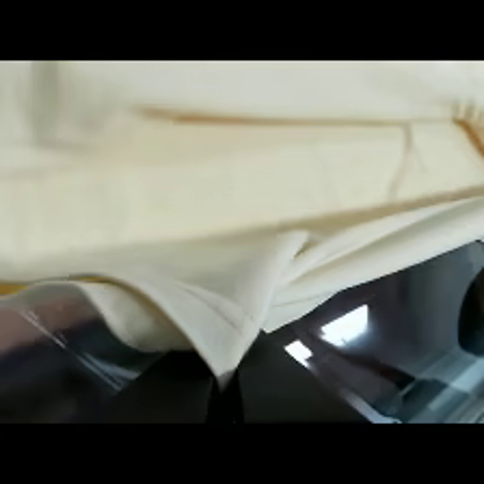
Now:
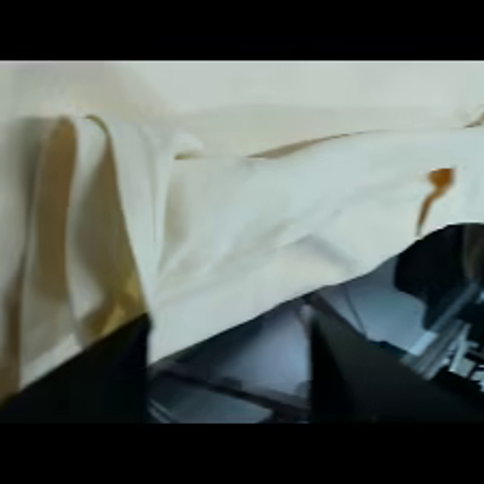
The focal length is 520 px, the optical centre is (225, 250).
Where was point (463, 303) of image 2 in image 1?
out of view
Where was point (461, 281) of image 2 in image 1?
out of view
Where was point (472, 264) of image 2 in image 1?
out of view
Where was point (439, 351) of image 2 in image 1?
out of view
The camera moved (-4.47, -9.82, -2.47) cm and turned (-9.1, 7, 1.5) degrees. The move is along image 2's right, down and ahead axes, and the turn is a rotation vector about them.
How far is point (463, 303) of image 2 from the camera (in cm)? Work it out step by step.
Match in image 1: out of view, so can't triangulate
Depth by eye ≈ 94.3 cm
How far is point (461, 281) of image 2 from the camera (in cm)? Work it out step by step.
Match in image 1: out of view, so can't triangulate
Depth by eye ≈ 87.7 cm
